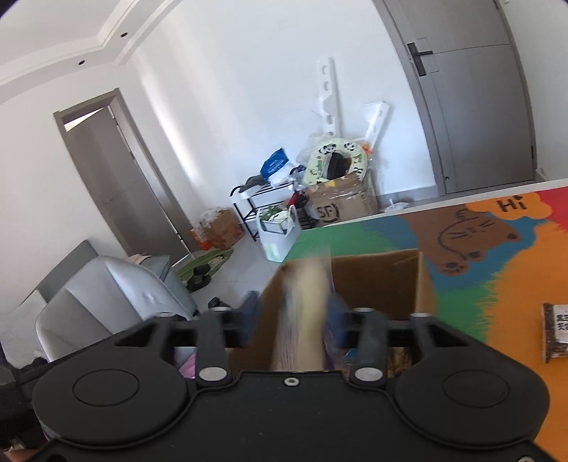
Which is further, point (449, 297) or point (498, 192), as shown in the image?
point (498, 192)

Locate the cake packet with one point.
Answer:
[309, 312]

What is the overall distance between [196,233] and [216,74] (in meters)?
1.549

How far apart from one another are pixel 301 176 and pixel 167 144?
157.1cm

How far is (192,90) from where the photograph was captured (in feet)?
6.312

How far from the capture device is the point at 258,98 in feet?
5.915

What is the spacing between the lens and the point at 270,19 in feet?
4.592

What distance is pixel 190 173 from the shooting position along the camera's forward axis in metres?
2.483

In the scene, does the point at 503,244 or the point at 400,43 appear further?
the point at 400,43

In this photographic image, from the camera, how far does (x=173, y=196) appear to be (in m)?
2.530

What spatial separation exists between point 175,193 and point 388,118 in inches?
82.94

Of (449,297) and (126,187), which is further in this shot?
(126,187)

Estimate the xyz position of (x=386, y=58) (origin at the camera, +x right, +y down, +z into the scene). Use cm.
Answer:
(59.9, -112.0, 133.8)

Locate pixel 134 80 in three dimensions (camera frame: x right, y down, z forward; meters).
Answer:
(-1.606, -1.570, 2.001)

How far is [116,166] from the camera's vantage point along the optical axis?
7.004ft

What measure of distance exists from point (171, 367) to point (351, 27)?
73.99 inches

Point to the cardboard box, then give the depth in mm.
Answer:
(376, 280), 253 mm

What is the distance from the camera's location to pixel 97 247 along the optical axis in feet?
5.850

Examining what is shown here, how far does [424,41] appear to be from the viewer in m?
1.171
